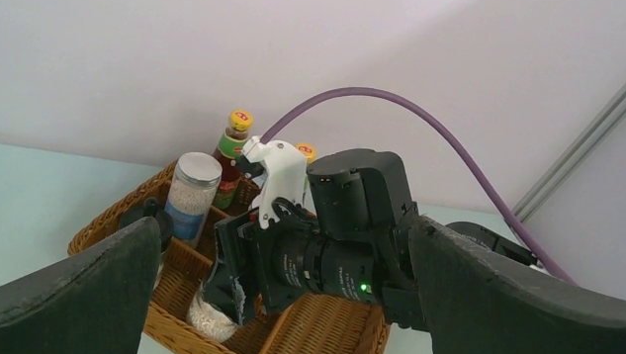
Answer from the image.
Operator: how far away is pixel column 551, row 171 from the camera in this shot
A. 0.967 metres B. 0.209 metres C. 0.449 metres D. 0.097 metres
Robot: A.
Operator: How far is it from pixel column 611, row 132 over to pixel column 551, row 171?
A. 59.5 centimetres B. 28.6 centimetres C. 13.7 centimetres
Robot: C.
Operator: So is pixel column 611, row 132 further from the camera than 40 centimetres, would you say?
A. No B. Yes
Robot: B.
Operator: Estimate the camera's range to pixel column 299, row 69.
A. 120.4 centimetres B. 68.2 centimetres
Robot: B.
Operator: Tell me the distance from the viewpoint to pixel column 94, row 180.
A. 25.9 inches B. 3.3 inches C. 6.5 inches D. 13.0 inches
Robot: A.
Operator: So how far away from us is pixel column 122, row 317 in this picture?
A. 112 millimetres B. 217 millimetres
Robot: A.
